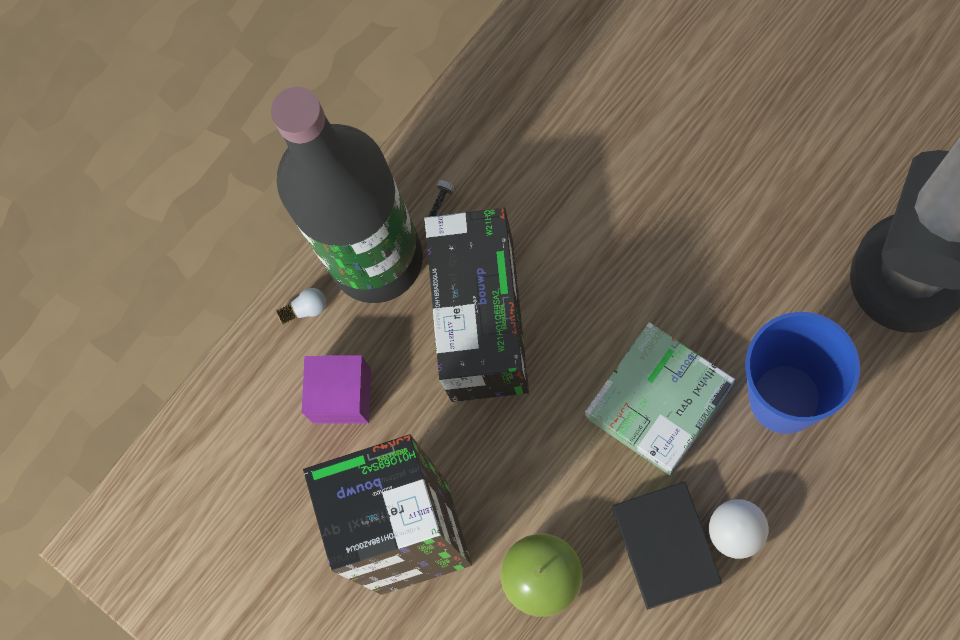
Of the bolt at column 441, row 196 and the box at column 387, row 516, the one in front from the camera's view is the box.
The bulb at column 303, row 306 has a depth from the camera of 1.151 meters.
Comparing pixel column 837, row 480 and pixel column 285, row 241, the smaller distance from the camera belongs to pixel column 837, row 480.
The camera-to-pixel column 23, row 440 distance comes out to 2.025 meters.
